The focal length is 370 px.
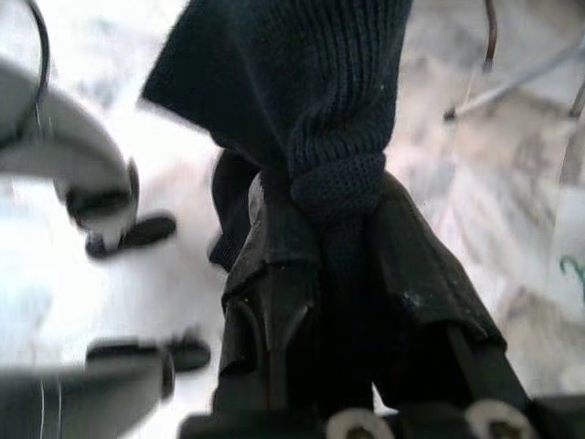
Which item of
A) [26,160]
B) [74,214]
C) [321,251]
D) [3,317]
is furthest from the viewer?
[3,317]

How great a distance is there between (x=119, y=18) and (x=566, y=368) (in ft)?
4.517

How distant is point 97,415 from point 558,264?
3.357 feet

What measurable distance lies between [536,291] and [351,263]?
1020mm

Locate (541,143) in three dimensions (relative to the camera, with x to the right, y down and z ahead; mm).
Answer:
(694, -204, 1036)

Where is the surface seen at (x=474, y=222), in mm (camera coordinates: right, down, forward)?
(455, 17, 932)

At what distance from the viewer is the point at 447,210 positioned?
93.6 cm

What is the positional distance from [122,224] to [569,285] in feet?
3.284

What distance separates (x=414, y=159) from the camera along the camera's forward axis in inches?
38.60

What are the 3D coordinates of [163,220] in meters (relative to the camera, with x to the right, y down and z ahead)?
(-0.262, 0.010, 0.740)

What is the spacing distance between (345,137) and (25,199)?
2.905ft

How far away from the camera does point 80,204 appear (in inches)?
15.94

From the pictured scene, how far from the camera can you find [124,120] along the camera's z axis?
842 mm

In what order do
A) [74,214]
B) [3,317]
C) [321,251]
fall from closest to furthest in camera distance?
[321,251] < [74,214] < [3,317]

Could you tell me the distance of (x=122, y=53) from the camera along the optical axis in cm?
91.3

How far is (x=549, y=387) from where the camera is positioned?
825 millimetres

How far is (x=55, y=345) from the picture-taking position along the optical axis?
670mm

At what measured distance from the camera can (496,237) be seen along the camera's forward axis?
92.4cm

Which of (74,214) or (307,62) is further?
(74,214)

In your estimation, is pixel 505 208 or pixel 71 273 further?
pixel 505 208

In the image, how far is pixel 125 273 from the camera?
0.723 meters

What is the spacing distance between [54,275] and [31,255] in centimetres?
6.3

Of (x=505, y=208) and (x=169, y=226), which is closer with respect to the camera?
(x=169, y=226)
